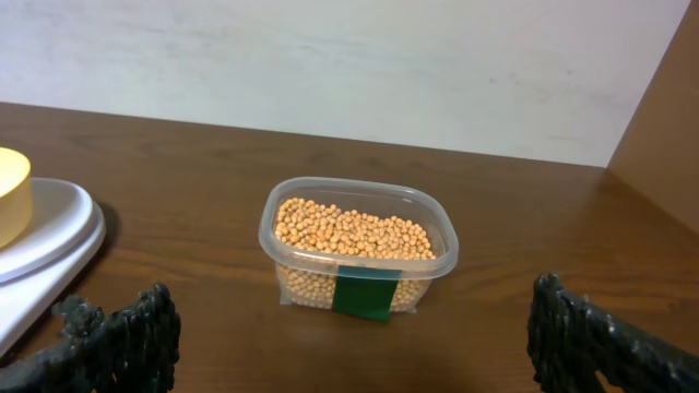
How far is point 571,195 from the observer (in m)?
0.539

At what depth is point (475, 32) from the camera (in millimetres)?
534

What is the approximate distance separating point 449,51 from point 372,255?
1.325ft

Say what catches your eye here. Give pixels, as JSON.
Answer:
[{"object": "clear tub", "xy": [360, 187]}]

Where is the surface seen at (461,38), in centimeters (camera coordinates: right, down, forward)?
(17.6, -23.8, 53.8)

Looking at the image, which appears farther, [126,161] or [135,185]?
[126,161]

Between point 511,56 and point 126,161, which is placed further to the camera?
point 511,56

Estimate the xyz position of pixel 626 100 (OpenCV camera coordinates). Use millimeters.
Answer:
(477, -159, 597)

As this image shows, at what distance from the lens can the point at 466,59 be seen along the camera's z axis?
55.4 centimetres

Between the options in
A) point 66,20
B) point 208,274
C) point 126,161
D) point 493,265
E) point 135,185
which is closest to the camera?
point 208,274

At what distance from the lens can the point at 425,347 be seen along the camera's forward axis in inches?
10.97

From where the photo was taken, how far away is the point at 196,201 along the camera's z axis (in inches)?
15.99

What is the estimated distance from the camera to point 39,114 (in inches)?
21.69

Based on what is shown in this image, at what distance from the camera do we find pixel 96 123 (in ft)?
1.790

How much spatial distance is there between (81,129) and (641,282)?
0.758m

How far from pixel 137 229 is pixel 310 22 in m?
0.369

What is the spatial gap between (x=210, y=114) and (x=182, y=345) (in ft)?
1.394

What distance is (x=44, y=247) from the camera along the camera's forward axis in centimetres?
27.2
